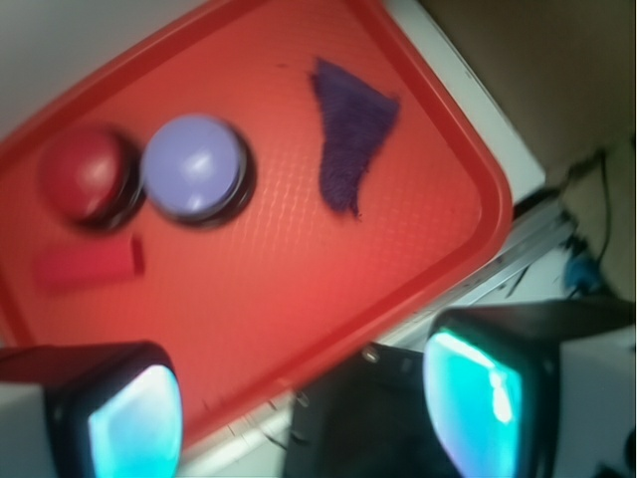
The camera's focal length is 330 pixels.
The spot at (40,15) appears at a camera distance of 0.258 m.
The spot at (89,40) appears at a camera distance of 0.267 m.
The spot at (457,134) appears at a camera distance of 0.251 m.
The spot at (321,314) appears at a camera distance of 0.254 m.
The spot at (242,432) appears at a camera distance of 0.248 m.
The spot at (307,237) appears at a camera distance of 0.259 m.
